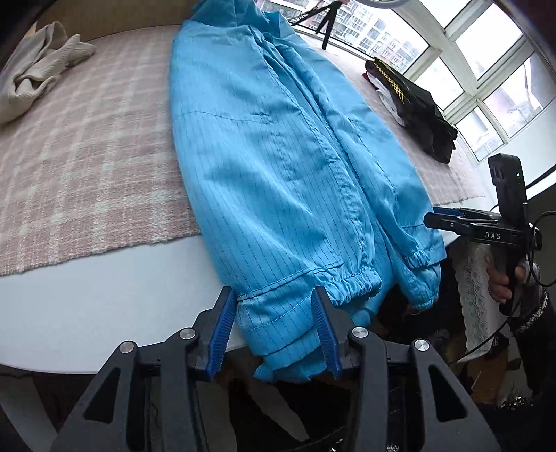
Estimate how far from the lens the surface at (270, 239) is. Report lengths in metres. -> 0.13
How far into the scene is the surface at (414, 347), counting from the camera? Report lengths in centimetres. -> 6
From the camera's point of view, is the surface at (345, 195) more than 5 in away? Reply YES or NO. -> YES
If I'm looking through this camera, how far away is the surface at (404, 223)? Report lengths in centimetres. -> 21
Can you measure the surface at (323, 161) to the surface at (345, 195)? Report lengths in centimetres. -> 4
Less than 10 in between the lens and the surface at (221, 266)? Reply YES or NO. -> YES
